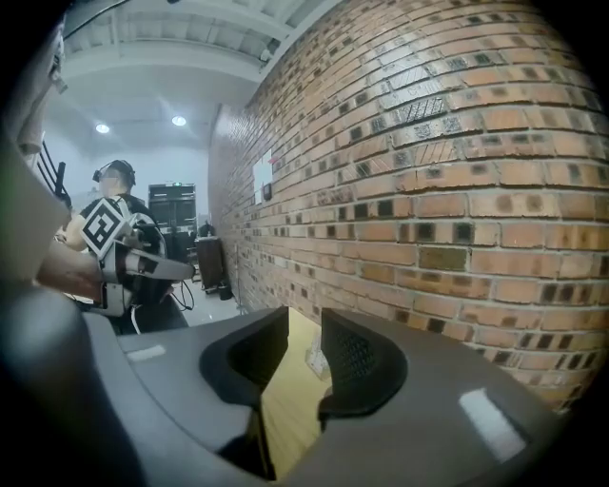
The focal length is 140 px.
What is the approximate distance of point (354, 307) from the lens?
1.510 ft

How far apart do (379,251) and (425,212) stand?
0.528 feet

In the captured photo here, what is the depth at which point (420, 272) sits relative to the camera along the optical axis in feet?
0.973

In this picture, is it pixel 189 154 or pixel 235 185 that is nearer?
pixel 235 185

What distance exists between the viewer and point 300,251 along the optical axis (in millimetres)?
669

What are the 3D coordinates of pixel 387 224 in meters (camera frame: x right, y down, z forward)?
(0.224, -0.039, 0.354)

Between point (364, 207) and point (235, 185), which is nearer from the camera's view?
point (364, 207)

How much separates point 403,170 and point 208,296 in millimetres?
3233

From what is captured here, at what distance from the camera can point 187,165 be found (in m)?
4.115

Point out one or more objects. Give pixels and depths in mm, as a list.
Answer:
- card holder [313, 359]: 389 mm

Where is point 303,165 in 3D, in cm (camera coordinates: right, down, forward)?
(-0.7, -32.0, 58.3)

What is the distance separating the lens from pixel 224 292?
230.7 centimetres

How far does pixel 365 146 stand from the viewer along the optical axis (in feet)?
1.192

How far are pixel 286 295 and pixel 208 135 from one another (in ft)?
21.802

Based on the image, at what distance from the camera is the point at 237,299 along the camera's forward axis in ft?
6.841

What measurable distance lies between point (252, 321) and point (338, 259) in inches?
17.78

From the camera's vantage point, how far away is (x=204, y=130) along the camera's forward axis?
408.5 centimetres

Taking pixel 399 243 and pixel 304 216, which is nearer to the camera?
pixel 399 243
